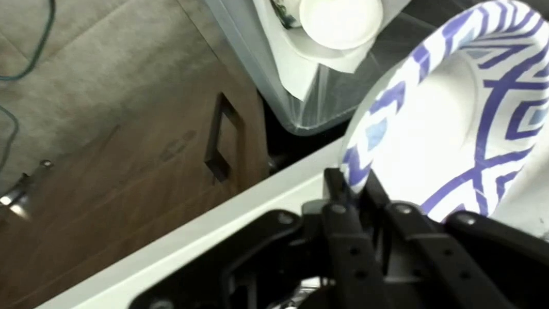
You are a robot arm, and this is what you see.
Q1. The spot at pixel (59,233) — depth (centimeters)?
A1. 63.0 cm.

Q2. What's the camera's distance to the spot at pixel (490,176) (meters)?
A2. Roughly 0.210 m from the viewpoint.

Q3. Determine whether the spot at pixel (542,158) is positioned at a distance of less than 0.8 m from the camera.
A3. yes

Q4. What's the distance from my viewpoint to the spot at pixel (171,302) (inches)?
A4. I'd say 3.4 in.

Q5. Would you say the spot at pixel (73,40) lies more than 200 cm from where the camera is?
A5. no

